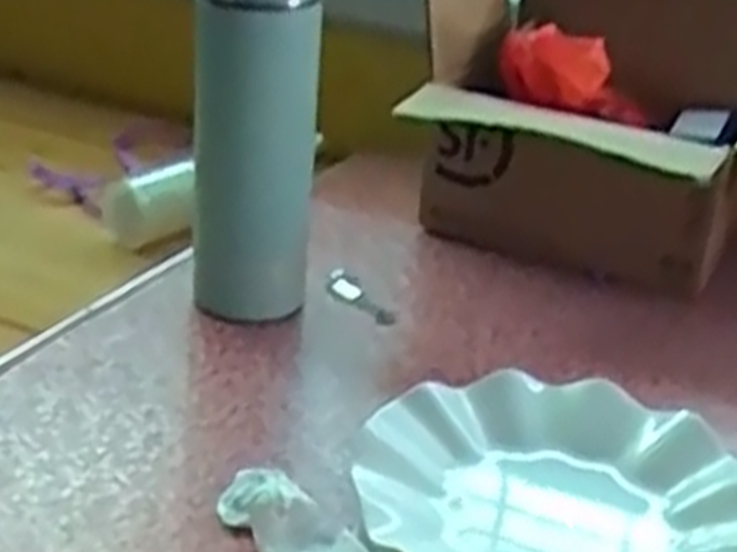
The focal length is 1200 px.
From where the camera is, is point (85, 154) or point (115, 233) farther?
point (85, 154)

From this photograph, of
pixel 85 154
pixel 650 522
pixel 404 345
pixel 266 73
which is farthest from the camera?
pixel 85 154

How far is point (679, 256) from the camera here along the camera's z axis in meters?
0.73

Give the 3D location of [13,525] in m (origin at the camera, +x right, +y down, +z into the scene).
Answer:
(-0.152, 0.107, 0.514)

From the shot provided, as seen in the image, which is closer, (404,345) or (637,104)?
(404,345)

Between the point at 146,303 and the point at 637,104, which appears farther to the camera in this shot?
the point at 637,104

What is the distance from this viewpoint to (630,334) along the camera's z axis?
0.71 m

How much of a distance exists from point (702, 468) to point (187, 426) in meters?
0.24

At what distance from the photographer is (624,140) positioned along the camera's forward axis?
68.3 centimetres

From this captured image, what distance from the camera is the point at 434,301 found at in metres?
0.72

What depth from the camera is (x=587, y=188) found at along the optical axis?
2.425 feet

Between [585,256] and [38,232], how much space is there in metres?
0.37

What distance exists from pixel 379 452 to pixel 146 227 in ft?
0.99

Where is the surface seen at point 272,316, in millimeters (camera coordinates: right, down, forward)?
(-54, 23, 678)

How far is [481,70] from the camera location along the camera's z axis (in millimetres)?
819

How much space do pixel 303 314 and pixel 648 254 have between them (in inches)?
8.97

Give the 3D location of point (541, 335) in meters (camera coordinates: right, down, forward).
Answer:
(0.099, 0.034, 0.688)

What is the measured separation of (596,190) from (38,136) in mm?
489

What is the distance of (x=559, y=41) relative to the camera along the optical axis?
2.387 ft

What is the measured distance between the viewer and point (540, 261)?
778mm

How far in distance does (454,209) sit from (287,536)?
1.123 ft

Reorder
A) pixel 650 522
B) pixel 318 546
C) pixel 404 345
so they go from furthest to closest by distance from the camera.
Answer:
pixel 404 345
pixel 650 522
pixel 318 546

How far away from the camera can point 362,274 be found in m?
0.75
